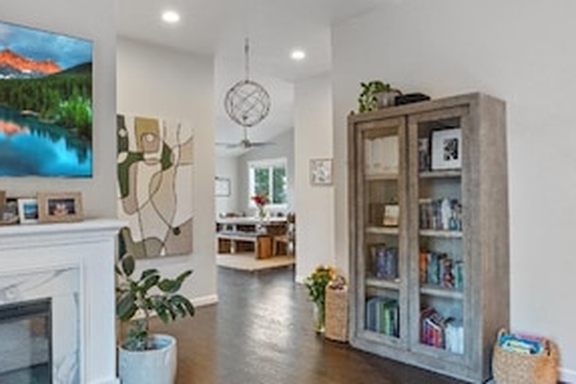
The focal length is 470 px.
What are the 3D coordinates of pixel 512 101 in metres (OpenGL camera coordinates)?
(1.64, 0.66, -3.37)

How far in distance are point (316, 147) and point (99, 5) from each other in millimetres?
3942

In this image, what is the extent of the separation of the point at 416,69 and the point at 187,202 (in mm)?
2809

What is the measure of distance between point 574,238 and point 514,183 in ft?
1.75

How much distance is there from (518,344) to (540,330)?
0.97 ft

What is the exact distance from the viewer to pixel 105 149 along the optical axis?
292 centimetres

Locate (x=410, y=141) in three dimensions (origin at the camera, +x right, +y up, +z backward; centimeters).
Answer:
(93, 38, -352)

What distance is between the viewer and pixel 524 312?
335 centimetres

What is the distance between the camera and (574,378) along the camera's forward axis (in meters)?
3.13

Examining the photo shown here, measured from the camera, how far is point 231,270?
761 centimetres

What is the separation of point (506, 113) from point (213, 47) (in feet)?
10.3

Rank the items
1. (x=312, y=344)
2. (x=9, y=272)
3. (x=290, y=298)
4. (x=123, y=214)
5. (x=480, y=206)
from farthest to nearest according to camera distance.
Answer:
1. (x=290, y=298)
2. (x=123, y=214)
3. (x=312, y=344)
4. (x=480, y=206)
5. (x=9, y=272)

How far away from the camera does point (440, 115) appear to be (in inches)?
133

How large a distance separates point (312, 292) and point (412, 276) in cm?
113

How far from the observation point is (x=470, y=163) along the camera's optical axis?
325 centimetres

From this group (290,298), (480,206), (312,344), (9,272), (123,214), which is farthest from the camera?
(290,298)

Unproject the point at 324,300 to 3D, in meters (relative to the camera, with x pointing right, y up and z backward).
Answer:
(0.33, -0.97, -4.23)

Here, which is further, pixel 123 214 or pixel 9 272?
pixel 123 214

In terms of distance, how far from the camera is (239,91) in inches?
199

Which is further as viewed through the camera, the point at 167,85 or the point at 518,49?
the point at 167,85

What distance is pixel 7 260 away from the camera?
7.56 ft

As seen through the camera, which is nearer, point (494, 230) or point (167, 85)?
point (494, 230)

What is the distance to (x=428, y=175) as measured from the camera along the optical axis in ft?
11.6
